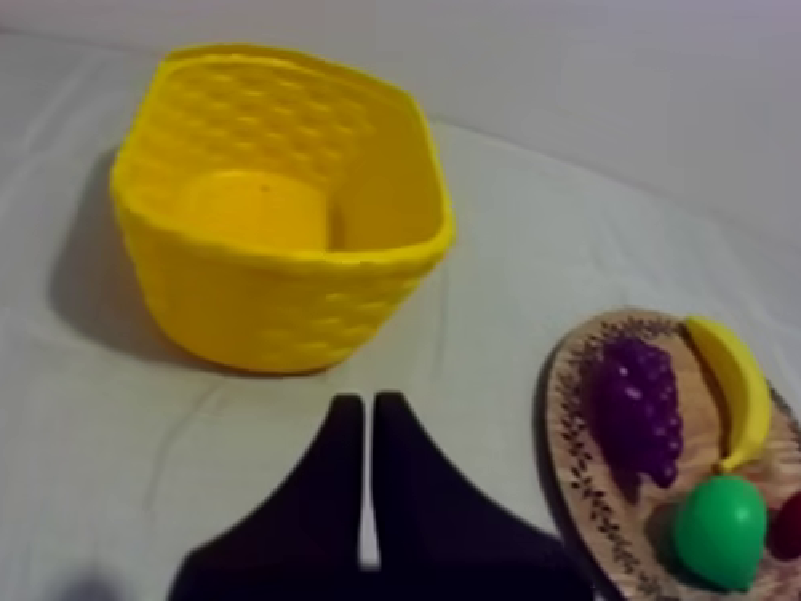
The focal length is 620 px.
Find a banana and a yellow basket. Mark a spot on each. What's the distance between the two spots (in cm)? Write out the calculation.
Banana: pixel (723, 349), depth ~ 49.3 cm
Yellow basket: pixel (283, 210), depth ~ 48.7 cm
Offset across the image ~ 40.8 cm
Depth offset = 49.3 - 48.7 = 0.6 cm
Distance = sqrt(offset across the image**2 + depth offset**2) = sqrt(40.8**2 + 0.6**2) = 40.8 cm
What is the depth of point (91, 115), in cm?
52.7
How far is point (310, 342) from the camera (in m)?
0.36
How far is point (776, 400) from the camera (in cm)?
50.3
